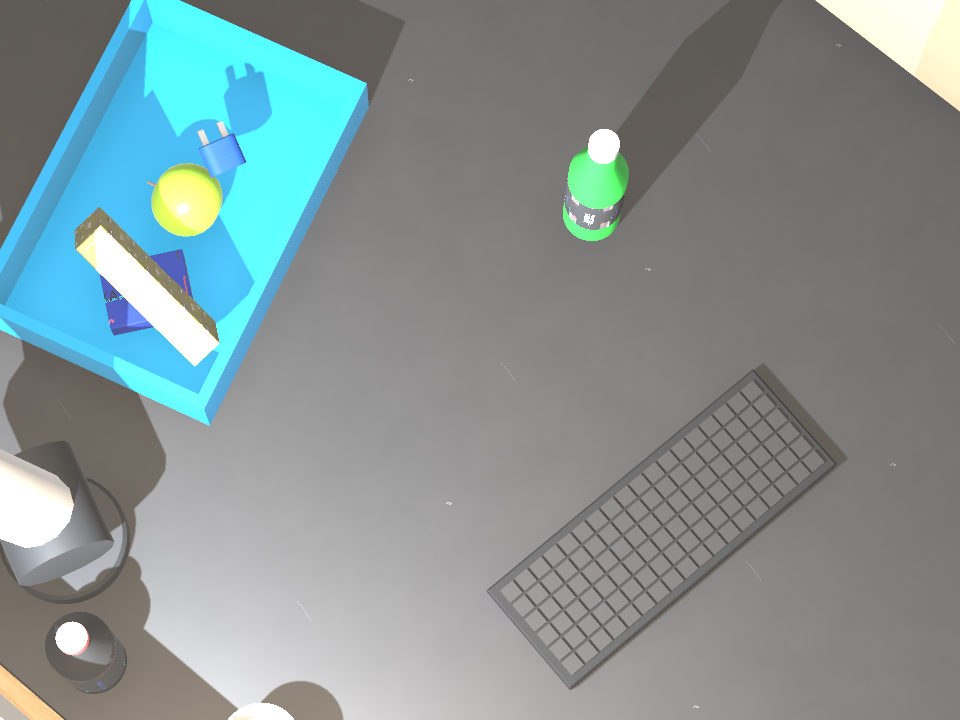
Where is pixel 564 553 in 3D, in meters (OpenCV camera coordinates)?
(0.085, 0.196, 2.740)

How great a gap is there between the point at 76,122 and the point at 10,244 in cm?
14.4

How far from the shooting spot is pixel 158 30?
287.9 cm

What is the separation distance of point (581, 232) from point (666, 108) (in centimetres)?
17.2

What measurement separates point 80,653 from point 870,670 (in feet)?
2.589

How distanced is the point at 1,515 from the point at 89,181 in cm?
56.4

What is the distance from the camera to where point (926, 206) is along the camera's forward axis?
2.848 m

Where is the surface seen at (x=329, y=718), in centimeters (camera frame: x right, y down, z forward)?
(-15.0, 35.8, 271.1)

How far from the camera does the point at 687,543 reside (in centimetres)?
274.1

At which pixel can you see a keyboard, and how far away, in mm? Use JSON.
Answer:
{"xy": [661, 529], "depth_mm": 2744}

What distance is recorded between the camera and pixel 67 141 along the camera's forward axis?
9.098ft

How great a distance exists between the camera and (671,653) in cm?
273.1

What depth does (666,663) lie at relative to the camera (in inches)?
107.44

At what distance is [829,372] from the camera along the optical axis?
9.197 ft

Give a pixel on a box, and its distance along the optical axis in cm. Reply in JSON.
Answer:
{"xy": [146, 286], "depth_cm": 267.5}

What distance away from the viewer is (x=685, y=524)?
9.019ft
